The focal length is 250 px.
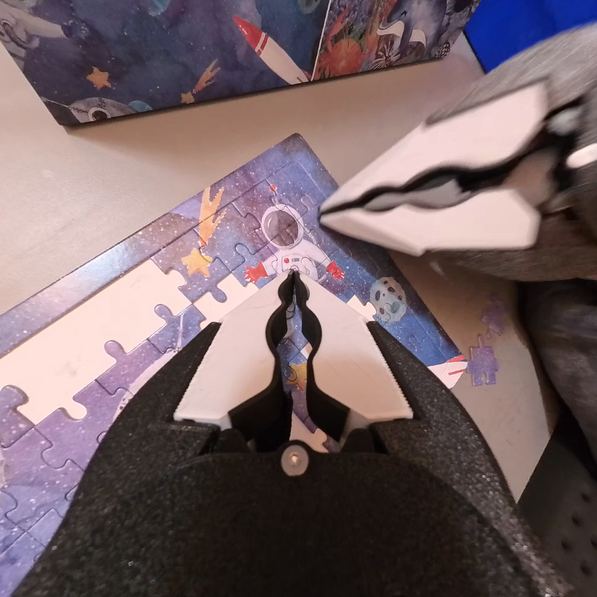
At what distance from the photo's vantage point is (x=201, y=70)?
0.431 ft

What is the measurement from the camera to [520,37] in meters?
0.216

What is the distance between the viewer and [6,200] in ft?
0.369

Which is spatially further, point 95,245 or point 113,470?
point 95,245

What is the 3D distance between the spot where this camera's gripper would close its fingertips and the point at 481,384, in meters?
0.179

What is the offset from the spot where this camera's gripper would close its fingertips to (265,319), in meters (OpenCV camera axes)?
(-0.013, 0.022, -0.056)

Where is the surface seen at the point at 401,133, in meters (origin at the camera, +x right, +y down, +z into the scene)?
(0.083, -0.132, 0.201)

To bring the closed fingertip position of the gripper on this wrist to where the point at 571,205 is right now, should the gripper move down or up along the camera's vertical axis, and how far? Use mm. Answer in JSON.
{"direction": "up", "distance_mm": 22}

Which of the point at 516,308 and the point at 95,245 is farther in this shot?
the point at 516,308

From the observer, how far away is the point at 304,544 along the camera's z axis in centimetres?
4.1

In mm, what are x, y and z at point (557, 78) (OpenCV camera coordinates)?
(98, -83, 94)

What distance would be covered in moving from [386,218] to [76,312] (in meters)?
0.159

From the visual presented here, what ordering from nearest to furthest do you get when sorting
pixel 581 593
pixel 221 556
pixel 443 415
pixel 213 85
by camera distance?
pixel 221 556 → pixel 443 415 → pixel 213 85 → pixel 581 593

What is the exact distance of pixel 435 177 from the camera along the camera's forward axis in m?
0.127

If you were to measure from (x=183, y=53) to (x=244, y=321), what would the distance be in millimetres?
135

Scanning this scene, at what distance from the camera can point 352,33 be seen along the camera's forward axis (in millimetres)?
160

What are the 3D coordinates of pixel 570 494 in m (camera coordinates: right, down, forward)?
(0.219, 0.158, 0.202)

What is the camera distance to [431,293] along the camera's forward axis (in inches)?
7.69

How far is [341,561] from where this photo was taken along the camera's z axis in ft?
0.130

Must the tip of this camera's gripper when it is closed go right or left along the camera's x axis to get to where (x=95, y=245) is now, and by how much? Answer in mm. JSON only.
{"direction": "left", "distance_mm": 99}

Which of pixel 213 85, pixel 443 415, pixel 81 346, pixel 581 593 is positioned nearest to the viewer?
pixel 443 415

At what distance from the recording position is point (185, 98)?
139 mm

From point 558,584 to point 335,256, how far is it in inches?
5.88

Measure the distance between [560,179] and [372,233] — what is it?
0.251ft

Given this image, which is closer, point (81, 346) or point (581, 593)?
point (81, 346)

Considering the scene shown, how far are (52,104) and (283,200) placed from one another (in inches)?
4.45

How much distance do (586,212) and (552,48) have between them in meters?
0.063
